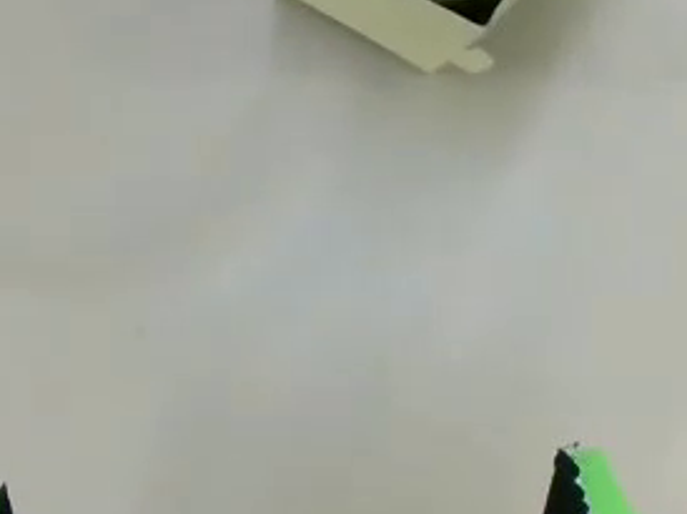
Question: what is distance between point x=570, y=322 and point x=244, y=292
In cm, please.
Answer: Around 14.5 centimetres

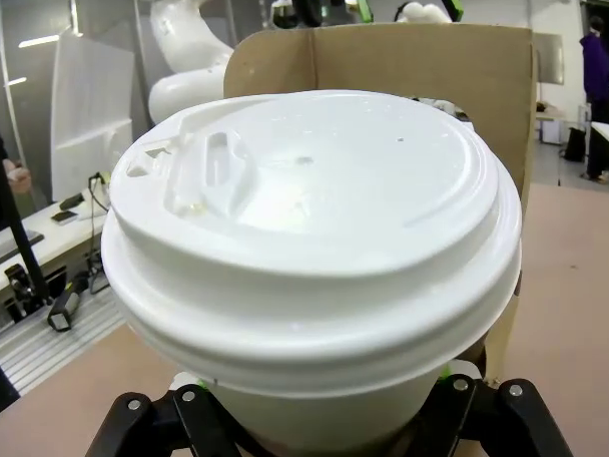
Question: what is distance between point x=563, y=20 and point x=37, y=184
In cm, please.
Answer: Around 664.0 centimetres

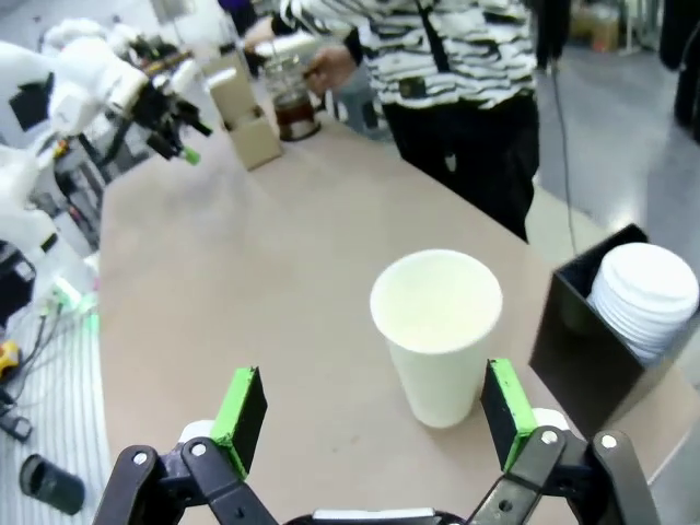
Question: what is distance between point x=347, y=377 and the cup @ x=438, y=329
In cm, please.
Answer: Around 15.6 centimetres

